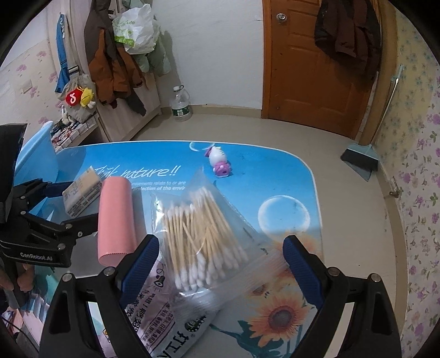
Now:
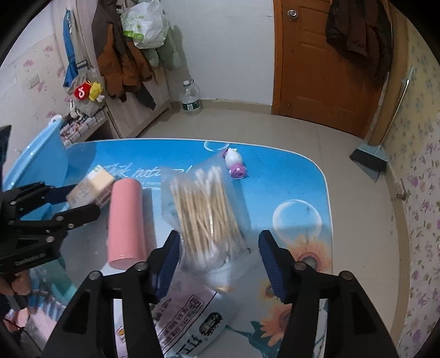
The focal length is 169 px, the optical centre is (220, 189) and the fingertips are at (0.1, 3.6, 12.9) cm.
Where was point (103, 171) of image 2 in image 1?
[92, 172]
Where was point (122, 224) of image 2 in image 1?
[111, 220]
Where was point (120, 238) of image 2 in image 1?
[110, 234]
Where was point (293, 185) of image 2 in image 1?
[279, 182]
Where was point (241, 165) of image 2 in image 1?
[225, 162]
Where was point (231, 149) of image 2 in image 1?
[215, 148]
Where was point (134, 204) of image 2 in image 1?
[124, 201]
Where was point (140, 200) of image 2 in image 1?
[130, 197]
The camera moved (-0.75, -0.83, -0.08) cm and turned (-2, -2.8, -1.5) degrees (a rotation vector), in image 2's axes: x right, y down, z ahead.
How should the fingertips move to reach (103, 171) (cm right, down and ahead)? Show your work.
Same point in image 1: (92, 172)
Lens distortion: too large to triangulate
Depth by eye ≈ 16.7 cm
Right of the camera ≈ -14.1 cm
Down from the camera ≈ -2.1 cm
Offset = (right, down, depth) − fingertips = (-14.1, -2.1, 16.7) − (0.1, 3.6, 12.9) = (-14.2, -5.7, 3.8) cm
Would closing now pinch that exact spot? no
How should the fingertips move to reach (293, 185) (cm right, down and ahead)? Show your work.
Same point in image 1: (279, 182)
Lens distortion: small
Corrected for the turn = (279, 182) rotated by (2, 2.8, 1.5) degrees = (289, 178)
Parallax in y = 178 − 185 = -7 px, too small to triangulate
Depth by eye ≈ 17.0 cm
Right of the camera ≈ 7.8 cm
Down from the camera ≈ -0.4 cm
Offset = (right, down, depth) − fingertips = (7.8, -0.4, 17.0) − (0.1, 3.6, 12.9) = (7.7, -4.0, 4.1) cm
Would closing now pinch that exact spot? no
